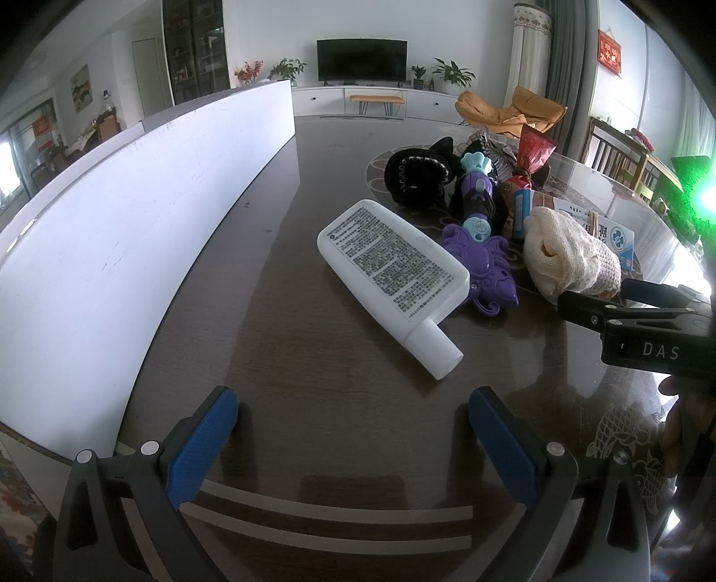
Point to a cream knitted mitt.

(568,258)

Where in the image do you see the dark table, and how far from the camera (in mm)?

(313,425), 109 millimetres

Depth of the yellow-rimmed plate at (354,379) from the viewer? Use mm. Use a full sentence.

I don't see any yellow-rimmed plate in this image.

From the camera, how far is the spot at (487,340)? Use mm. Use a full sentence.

The spot at (487,340) is at a depth of 135 millimetres.

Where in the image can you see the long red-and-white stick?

No long red-and-white stick in view, so I can't say.

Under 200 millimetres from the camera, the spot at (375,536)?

yes

